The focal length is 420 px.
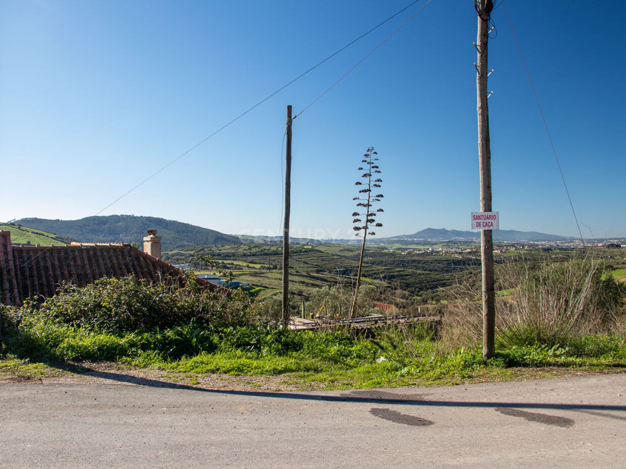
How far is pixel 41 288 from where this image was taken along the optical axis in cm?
1228

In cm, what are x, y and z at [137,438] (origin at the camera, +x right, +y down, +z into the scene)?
(-154, 179, 362)

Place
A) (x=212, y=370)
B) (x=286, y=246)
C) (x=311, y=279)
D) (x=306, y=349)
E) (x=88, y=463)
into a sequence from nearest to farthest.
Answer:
1. (x=88, y=463)
2. (x=212, y=370)
3. (x=306, y=349)
4. (x=286, y=246)
5. (x=311, y=279)

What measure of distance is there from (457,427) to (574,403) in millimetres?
1741

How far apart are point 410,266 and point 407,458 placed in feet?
153

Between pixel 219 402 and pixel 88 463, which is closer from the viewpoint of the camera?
pixel 88 463

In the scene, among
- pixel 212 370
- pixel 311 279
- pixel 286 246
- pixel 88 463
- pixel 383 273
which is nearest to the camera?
pixel 88 463

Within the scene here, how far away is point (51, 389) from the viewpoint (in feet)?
16.0

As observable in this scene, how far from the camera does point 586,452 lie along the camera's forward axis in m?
3.63

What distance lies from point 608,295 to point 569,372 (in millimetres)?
14033

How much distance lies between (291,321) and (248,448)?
28.9ft

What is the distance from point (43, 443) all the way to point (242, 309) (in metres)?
5.65

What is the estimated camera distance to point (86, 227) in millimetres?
61208

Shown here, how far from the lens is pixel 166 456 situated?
3275 millimetres

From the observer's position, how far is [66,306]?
7.77 metres

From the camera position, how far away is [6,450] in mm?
3259

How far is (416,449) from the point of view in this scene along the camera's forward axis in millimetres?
3601

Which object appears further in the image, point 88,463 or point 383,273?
point 383,273

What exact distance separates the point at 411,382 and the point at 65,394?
4316 millimetres

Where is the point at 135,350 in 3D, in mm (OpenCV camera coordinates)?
(-2861, 1871, 6648)

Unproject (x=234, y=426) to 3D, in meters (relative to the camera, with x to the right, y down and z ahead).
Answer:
(-0.75, 1.85, 3.99)

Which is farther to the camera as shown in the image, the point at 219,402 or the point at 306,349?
the point at 306,349

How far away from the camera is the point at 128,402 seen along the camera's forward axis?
4.56m
